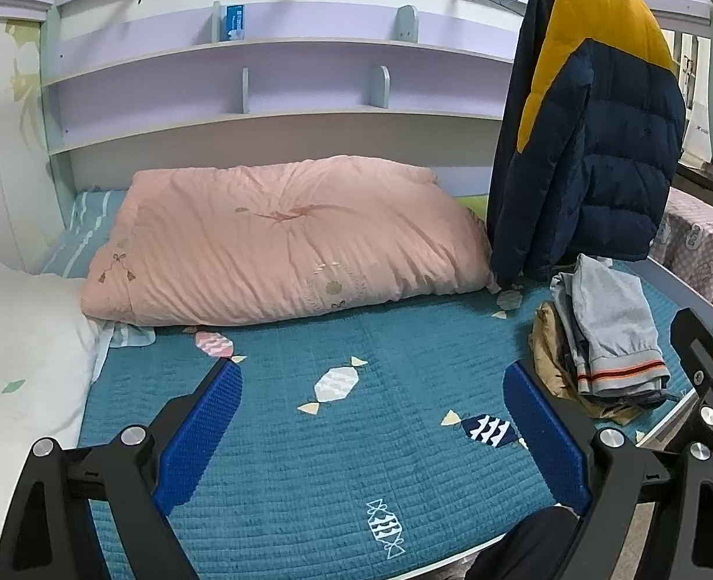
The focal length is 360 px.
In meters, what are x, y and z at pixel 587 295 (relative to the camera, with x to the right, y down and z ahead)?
(0.373, 0.015, 0.499)

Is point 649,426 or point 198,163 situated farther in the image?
point 198,163

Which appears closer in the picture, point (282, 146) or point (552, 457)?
point (552, 457)

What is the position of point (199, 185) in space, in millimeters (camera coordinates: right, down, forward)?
(-351, -225, 721)

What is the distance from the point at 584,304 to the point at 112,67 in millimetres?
1298

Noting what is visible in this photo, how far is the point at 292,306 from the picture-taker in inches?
25.60

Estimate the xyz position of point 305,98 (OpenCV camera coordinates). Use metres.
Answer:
(-0.152, -0.554, 0.940)

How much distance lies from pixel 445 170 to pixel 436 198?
1.776 ft

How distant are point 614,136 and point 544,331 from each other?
1.325 feet

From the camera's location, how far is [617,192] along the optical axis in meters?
0.577

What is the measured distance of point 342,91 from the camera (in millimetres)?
949

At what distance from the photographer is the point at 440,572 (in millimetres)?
339

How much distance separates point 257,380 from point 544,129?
2.004ft

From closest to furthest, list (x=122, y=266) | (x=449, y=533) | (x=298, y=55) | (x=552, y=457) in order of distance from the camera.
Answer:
(x=552, y=457), (x=449, y=533), (x=122, y=266), (x=298, y=55)

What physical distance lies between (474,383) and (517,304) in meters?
0.249

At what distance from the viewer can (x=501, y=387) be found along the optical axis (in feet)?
1.798

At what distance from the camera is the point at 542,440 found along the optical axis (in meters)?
0.087

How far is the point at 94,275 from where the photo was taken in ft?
1.964

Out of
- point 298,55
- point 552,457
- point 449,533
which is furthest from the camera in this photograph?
point 298,55

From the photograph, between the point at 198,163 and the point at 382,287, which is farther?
the point at 198,163

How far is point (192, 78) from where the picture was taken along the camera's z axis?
824 millimetres

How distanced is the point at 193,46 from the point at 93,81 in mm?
364

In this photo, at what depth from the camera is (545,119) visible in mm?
445
